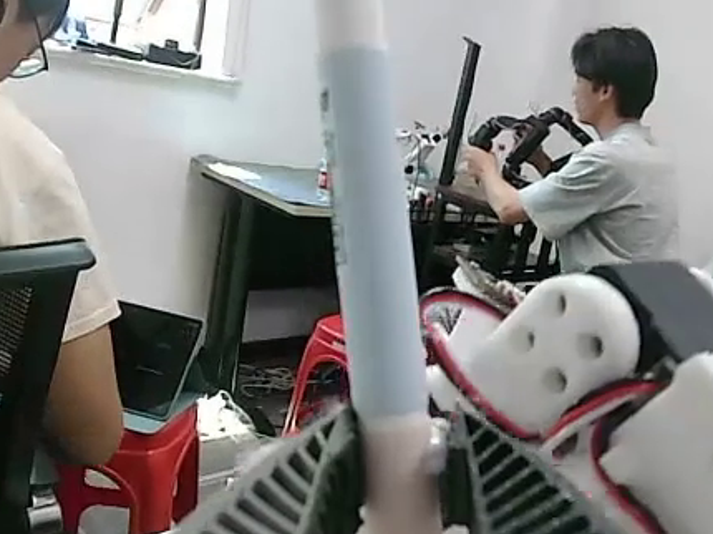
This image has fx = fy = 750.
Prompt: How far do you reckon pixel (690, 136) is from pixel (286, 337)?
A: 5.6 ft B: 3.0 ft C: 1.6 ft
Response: A

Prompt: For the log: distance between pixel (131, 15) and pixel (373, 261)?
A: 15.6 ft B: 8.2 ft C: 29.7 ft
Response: B

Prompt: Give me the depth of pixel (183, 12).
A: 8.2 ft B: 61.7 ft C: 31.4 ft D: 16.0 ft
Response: A

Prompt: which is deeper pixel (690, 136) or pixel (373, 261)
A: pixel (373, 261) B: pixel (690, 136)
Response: B

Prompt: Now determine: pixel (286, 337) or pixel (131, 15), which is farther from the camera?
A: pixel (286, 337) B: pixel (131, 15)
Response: A

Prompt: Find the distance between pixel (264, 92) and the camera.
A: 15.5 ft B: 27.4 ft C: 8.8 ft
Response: C

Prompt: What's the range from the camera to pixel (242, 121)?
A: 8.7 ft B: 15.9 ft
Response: A

